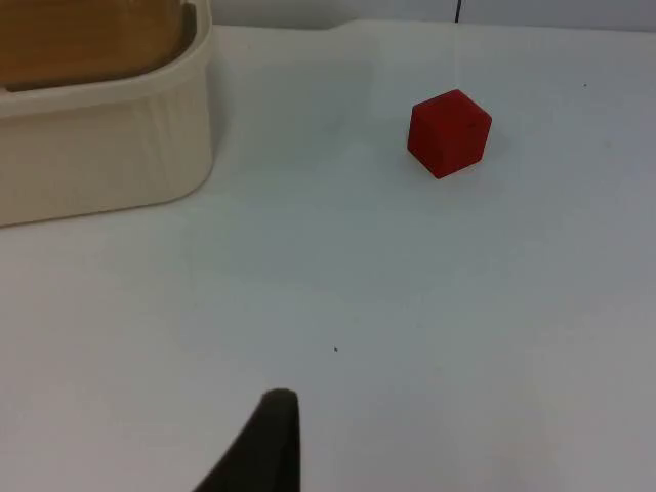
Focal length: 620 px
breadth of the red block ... 8 centimeters
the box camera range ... 47 centimeters
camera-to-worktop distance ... 47 centimeters
